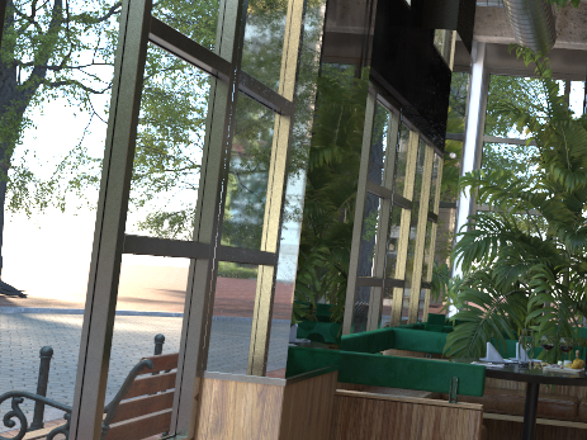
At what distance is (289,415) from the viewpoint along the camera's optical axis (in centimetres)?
522

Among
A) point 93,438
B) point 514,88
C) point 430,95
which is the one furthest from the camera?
point 514,88

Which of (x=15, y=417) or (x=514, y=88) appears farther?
(x=514, y=88)

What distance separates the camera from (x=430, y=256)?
29.4ft

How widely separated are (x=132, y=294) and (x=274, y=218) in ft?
2.79

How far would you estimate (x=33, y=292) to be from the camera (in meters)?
3.81

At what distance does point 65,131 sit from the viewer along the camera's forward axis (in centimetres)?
390

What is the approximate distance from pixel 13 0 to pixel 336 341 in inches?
117

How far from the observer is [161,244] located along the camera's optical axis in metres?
4.62

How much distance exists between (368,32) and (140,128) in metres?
1.94

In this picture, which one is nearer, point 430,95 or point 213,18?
point 213,18

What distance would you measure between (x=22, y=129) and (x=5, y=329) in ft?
2.00

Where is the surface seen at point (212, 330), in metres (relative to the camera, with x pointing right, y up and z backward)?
(-0.35, -0.49, -5.19)

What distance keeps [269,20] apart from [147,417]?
182 centimetres

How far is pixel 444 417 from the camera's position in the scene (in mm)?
5885

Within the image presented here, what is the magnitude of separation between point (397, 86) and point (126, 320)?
4348 mm

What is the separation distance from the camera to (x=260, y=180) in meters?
5.18

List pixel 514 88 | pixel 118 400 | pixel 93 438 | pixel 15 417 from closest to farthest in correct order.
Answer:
pixel 15 417, pixel 93 438, pixel 118 400, pixel 514 88

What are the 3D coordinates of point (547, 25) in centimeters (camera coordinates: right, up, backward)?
(223, 173, -980)

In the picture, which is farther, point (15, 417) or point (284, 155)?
point (284, 155)

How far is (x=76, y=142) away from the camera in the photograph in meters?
3.99

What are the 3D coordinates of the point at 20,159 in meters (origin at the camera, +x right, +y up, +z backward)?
(-0.81, 0.19, -3.66)

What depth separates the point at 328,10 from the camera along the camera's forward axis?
5.21 metres
